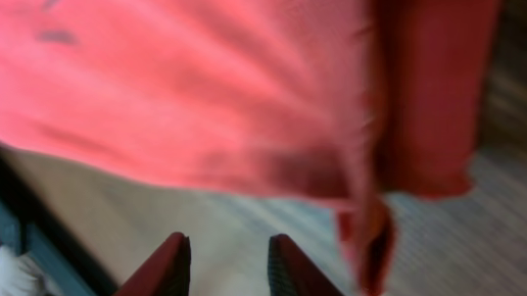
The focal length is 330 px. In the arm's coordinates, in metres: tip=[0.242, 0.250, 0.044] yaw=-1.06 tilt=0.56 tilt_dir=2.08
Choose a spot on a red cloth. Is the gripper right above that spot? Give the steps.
Red cloth: at (177, 68)
Spot straight below the gripper: (289, 177)
Gap right in the picture ≈ -0.046 m
Gap up in the picture ≈ 0.039 m
Picture right, in the arm's axes = (cos(yaw), sin(yaw)) = (cos(-1.06), sin(-1.06)) = (0.489, -0.872)
Picture up, in the arm's axes = (-sin(yaw), cos(yaw)) = (0.872, 0.489)
Move = gap right * picture right + gap up * picture up = -0.046 * (0.489, -0.872) + 0.039 * (0.872, 0.489) = (0.012, 0.059) m
New position = tip + move = (0.242, 0.250) + (0.012, 0.059) = (0.254, 0.309) m
Length of the move = sqrt(0.012^2 + 0.059^2) = 0.060 m
Lined up (within 0.02 m)? 0.060 >= 0.02, so no
